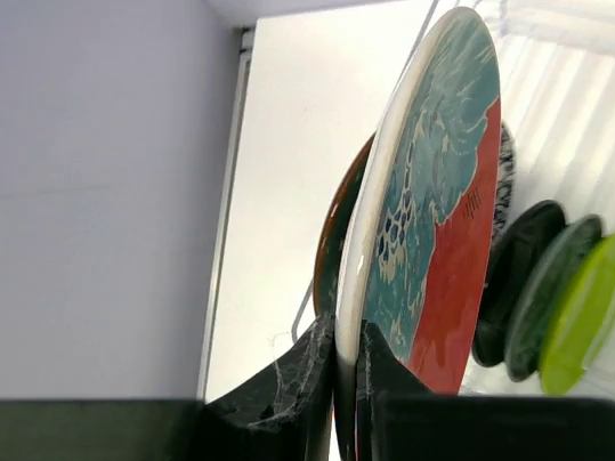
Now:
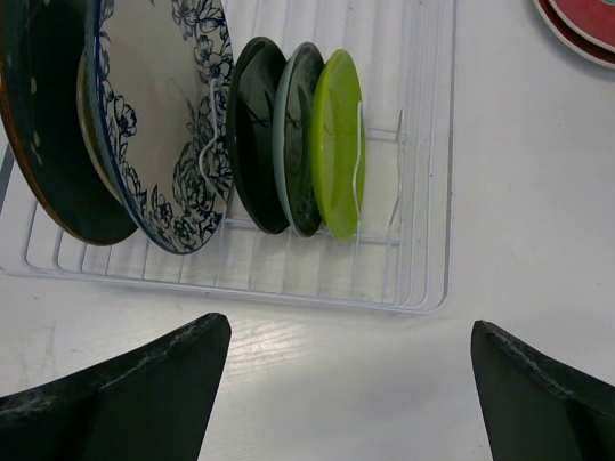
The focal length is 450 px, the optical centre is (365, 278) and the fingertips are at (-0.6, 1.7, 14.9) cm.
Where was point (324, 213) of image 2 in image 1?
[543, 365]
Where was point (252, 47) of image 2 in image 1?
[537, 208]
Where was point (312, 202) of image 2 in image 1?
[534, 352]
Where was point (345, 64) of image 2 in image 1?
out of view
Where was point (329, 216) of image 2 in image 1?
[548, 368]
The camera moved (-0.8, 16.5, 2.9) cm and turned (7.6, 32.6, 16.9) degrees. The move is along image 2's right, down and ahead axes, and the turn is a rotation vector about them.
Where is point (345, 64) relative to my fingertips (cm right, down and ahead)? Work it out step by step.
In image 1: out of view, so can't triangulate
Estimated depth ≈ 33.6 cm
Right of the camera = (x - centre x) × depth / focal length = (345 - 365) × 33.6 / 450 = -1.5 cm
Down from the camera = (y - centre y) × depth / focal length = (64 - 278) × 33.6 / 450 = -16.0 cm
Offset = (right, down, depth) - fingertips = (-1.5, -16.0, 33.6) - (-0.6, 1.7, 14.9) = (-0.9, -17.7, 18.7) cm
Is that point where the fingertips would close? no
